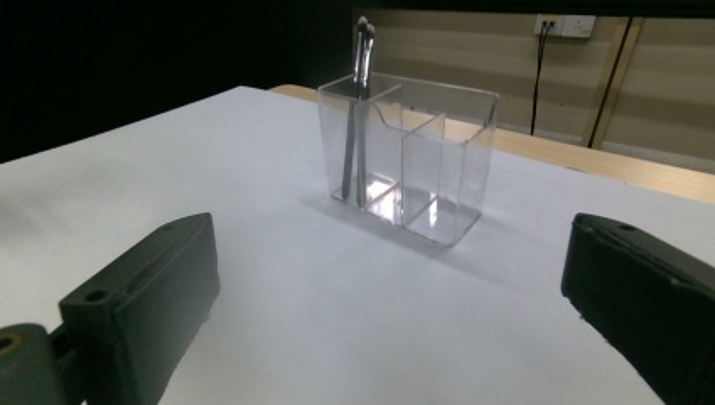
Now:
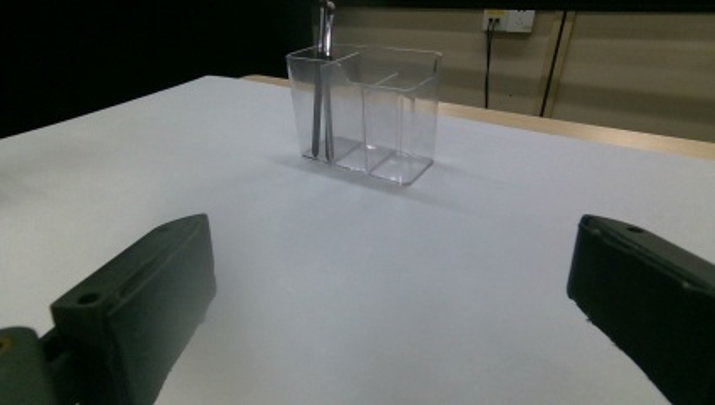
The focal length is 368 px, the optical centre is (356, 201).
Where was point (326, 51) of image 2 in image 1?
[363, 81]
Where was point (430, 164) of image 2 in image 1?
[476, 221]
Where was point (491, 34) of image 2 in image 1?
[544, 38]
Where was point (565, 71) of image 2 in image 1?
[627, 80]
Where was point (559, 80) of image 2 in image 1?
[618, 90]
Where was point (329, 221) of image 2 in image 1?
[356, 292]
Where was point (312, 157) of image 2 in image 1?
[342, 200]
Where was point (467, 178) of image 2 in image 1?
[522, 240]
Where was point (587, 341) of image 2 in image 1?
out of view
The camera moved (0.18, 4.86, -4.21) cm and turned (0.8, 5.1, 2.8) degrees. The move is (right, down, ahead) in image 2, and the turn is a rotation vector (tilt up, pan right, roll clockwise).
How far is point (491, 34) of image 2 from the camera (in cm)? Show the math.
In image 1: (544, 38)
Lens distortion: small
Corrected for the turn = (544, 38) rotated by (-0.8, -5.1, -2.8) degrees = (496, 42)
Disparity in y = 42 - 34 = 8 px, too small to triangulate
Depth ≈ 134.9 cm
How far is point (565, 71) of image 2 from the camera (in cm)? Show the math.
In image 1: (627, 80)
Lens distortion: small
Corrected for the turn = (627, 80) rotated by (-0.8, -5.1, -2.8) degrees = (573, 81)
Disparity in y = 81 - 71 = 10 px
Pixels from centre = 81 - 201 = -120 px
Depth = (focal length × move down - pixels from centre × move ahead) / disparity = (368 × 4.86 - (-120) × (-4.21)) / 10 = (1788.48 - 505.2) / 10 = 1283.28 / 10 = 128.3 cm
